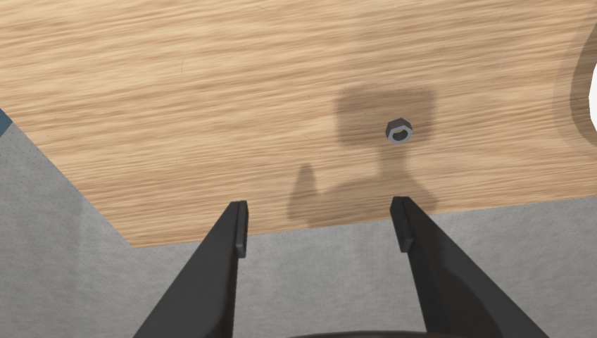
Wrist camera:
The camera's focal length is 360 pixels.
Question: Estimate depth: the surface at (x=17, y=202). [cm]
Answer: 137.4 cm

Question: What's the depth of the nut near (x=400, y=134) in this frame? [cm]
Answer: 26.0 cm

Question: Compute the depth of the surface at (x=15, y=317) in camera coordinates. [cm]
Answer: 216.7 cm

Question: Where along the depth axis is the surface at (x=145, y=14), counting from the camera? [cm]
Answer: 19.4 cm

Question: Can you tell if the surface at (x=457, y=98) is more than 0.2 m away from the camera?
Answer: yes

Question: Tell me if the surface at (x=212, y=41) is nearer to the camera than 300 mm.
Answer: yes

